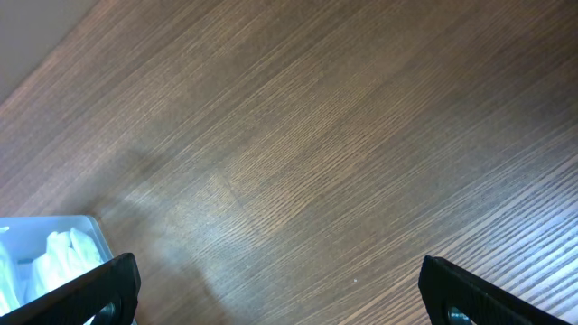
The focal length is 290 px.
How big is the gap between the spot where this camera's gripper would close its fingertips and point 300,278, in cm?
25.0

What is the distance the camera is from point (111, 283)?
79mm

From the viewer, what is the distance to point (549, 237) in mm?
281

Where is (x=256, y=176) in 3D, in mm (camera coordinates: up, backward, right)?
(-18, -342, -34)

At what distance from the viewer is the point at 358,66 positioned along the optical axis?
12.85 inches

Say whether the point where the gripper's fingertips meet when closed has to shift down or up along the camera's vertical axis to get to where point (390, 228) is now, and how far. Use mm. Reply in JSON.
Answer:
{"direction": "down", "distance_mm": 37}

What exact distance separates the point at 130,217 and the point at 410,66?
0.379 meters

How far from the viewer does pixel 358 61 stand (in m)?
0.327

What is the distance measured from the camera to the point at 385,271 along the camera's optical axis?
30.8 centimetres

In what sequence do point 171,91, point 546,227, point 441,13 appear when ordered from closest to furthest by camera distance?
point 546,227 → point 441,13 → point 171,91

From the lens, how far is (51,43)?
0.405m

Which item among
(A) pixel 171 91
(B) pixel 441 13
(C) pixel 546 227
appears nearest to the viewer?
(C) pixel 546 227

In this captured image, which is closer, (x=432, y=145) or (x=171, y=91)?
(x=432, y=145)

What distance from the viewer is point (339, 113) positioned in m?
0.328

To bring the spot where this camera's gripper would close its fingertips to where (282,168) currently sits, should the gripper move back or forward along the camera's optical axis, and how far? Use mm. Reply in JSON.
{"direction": "forward", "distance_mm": 242}

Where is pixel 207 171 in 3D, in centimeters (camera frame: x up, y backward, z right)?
(-1.2, -35.4, -9.6)

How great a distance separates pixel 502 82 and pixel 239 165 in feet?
0.963

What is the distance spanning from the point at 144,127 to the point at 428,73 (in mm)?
344

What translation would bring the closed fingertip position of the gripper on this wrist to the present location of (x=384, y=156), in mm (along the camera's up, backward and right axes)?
(40, -221, 106)

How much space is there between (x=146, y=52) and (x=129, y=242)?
0.246 m

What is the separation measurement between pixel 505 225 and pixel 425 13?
0.771ft

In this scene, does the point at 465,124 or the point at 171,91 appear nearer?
the point at 465,124

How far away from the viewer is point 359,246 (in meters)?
0.315

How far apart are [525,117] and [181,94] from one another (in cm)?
38.2

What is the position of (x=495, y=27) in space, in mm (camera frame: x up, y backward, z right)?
(139, -301, 217)

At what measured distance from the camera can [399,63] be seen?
1.043 ft
